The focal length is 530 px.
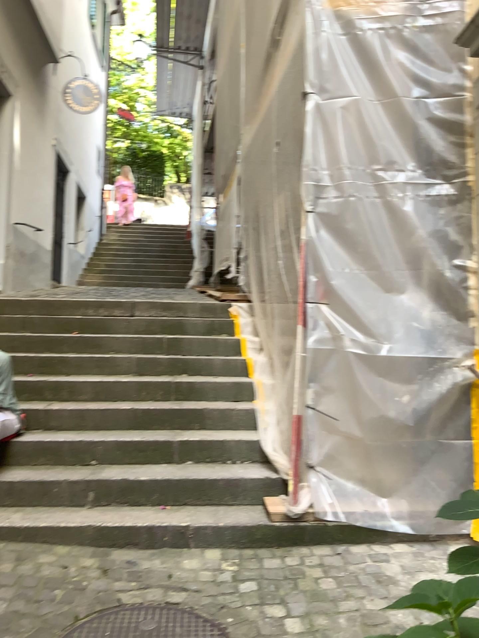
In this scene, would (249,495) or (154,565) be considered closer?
(154,565)

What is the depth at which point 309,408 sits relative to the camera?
3045 mm

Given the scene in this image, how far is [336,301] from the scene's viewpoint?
303cm

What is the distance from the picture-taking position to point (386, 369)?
2918 millimetres

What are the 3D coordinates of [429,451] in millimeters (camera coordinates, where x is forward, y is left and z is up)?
(2877, -1015, -721)

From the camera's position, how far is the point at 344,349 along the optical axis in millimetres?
2979

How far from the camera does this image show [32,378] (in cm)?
400

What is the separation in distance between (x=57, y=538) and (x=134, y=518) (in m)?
0.40

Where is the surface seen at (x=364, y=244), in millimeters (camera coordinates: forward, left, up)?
(3055, -707, 417)

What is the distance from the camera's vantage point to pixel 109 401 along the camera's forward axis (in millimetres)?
3949

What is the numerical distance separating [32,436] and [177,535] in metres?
1.29

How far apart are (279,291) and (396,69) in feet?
5.14

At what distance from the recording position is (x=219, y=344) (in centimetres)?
488

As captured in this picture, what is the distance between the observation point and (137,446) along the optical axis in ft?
11.4

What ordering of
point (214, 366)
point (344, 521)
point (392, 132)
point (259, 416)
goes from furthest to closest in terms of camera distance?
point (214, 366), point (259, 416), point (392, 132), point (344, 521)

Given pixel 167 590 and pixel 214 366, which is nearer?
pixel 167 590

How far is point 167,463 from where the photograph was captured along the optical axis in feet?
10.8

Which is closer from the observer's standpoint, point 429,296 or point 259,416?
point 429,296

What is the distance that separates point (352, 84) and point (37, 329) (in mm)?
3284

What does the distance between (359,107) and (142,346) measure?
2682 millimetres

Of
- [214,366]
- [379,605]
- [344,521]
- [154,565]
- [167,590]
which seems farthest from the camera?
[214,366]

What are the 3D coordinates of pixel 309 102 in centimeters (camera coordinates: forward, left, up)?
(315, -41, 127)

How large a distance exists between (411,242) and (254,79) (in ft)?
8.30
